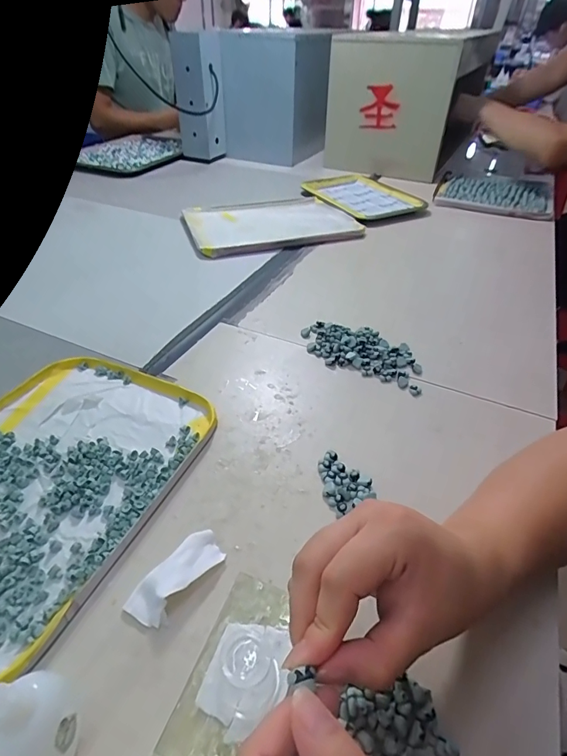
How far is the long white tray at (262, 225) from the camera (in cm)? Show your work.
Endpoints: (189, 236), (359, 222)
Physical span ≈ 32.4 cm
Span in pixels = sqrt((359 - 189)^2 + (236 - 222)^2) = 171 px
Focal length ≈ 420 px
Distance = focal length * physical span / span in pixels = 420 * 32.4 / 171 = 79.6 cm
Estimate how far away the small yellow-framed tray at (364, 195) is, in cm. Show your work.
Endpoints: (301, 184), (427, 207)
Physical span ≈ 27.9 cm
Span in pixels = sqrt((427 - 301)^2 + (207 - 184)^2) = 128 px
Distance = focal length * physical span / span in pixels = 420 * 27.9 / 128 = 91.5 cm
